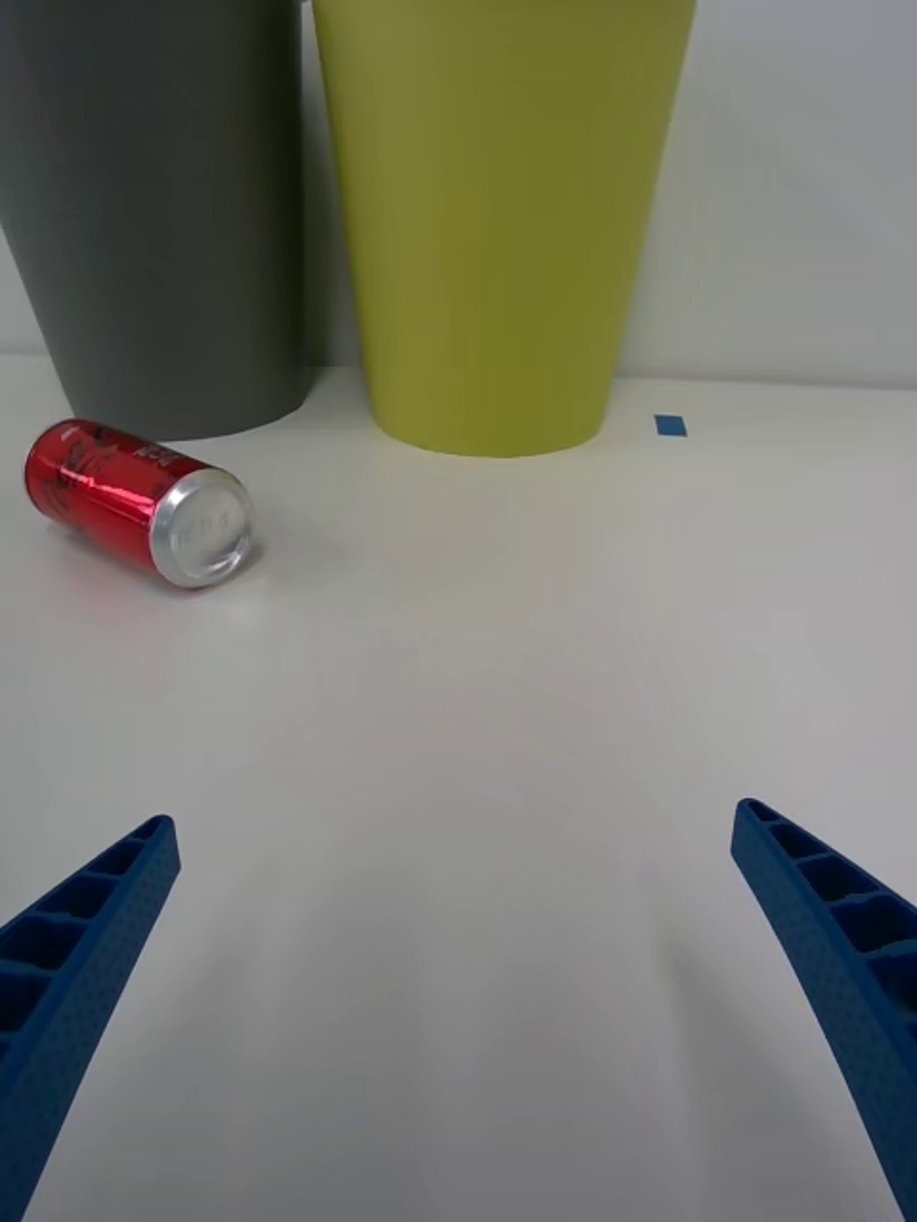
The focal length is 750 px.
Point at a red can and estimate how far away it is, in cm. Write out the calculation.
Location: (138, 503)
Edge pixels: (113, 556), (165, 448)
Apparent size = √((165 - 113)² + (556 - 448)²) = 120 px
Actual size ≈ 5.3 cm
Depth = focal length · actual size / apparent size = 750 · 5.3 / 120 = 33.1 cm
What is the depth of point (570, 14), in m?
0.317
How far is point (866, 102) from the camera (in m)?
0.475
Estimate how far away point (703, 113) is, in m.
0.485
